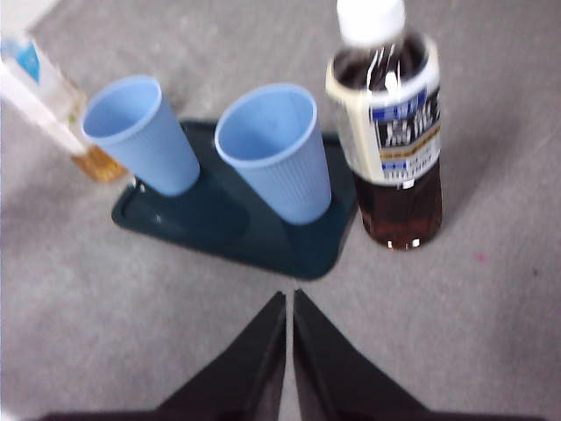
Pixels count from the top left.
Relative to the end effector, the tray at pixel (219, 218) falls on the left.
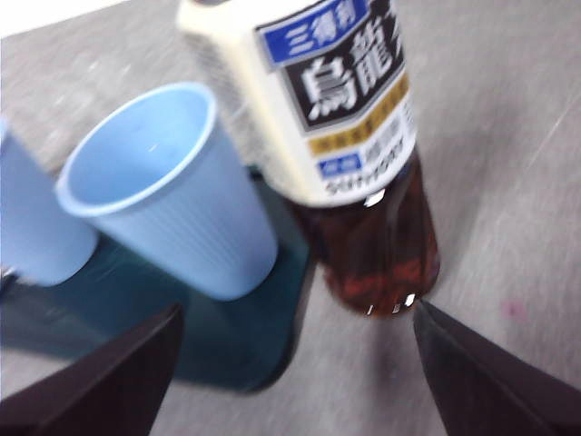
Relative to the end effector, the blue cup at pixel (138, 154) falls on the left.
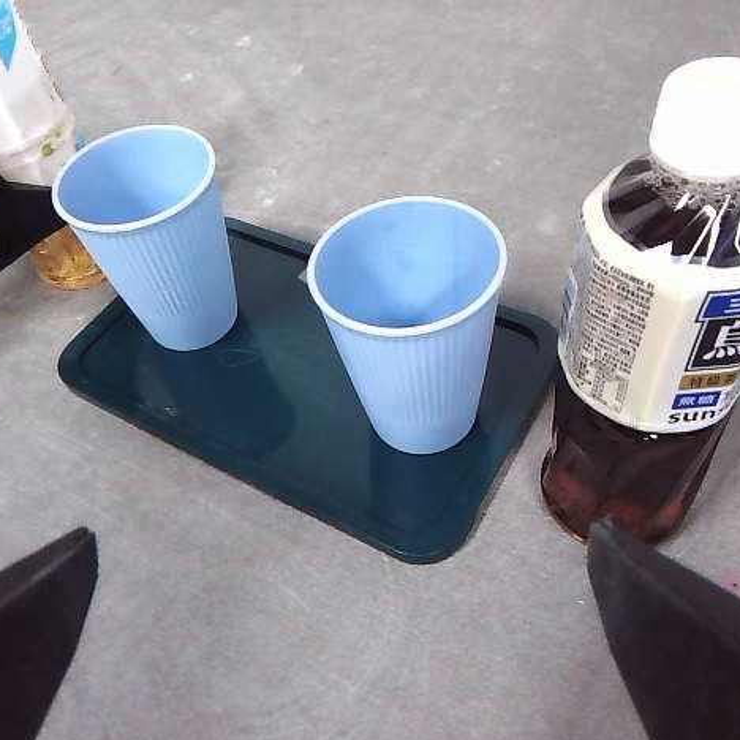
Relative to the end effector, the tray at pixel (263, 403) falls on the left.
